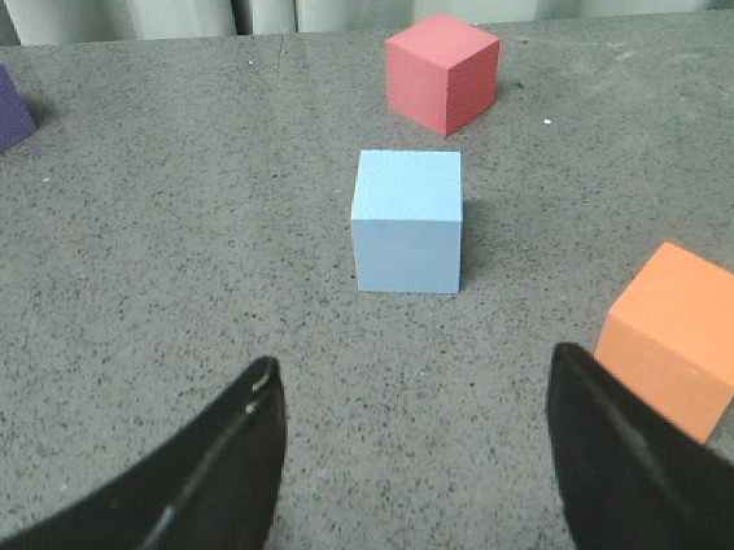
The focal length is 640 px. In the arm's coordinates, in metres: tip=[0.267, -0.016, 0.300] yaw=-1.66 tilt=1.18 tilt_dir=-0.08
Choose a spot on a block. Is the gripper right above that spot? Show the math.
Block: pixel (442, 62)
Going straight down, the gripper lands: below the picture
Error right in the picture ≈ 0.013 m
Error up in the picture ≈ 0.346 m
Picture right, in the arm's axes = (cos(yaw), sin(yaw)) = (cos(-1.66), sin(-1.66)) = (-0.089, -0.996)
Picture up, in the arm's axes = (-sin(yaw), cos(yaw)) = (0.996, -0.089)
Move = error right * picture right + error up * picture up = 0.013 * (-0.089, -0.996) + 0.346 * (0.996, -0.089) = (0.343, -0.044) m
Target = tip + move = (0.267, -0.016) + (0.343, -0.044) = (0.610, -0.060) m
Length of the move = sqrt(0.343^2 + (-0.044)^2) = 0.346 m
Lined up (within 0.02 m)? 0.346 >= 0.02, so no
